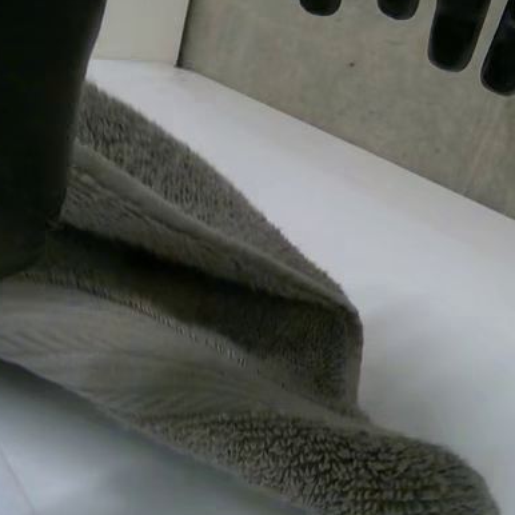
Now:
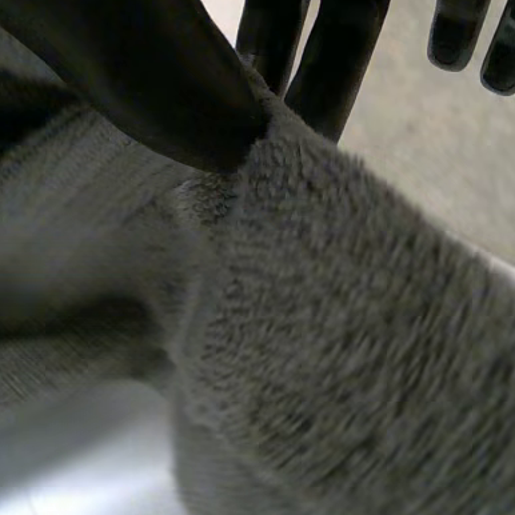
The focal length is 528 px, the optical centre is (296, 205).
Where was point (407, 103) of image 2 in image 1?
[346, 39]
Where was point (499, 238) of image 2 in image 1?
[442, 165]
